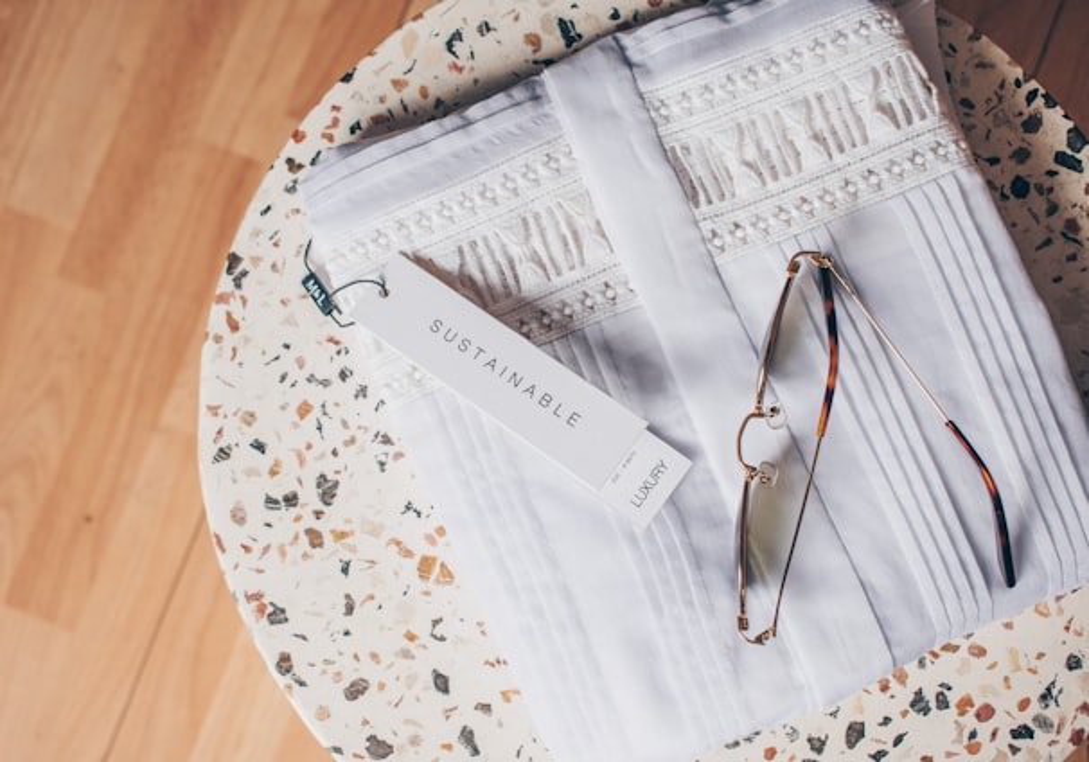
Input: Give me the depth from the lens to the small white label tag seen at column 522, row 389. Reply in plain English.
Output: Approximately 455 mm.
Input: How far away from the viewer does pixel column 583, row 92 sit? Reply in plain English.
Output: Close to 470 mm.
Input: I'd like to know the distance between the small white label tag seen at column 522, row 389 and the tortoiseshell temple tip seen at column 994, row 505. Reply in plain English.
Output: Best guess: 168 mm.
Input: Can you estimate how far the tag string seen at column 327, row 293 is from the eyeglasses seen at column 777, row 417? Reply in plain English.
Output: approx 173 mm
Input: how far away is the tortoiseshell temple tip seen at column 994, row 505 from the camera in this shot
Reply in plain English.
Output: I'd say 452 mm.
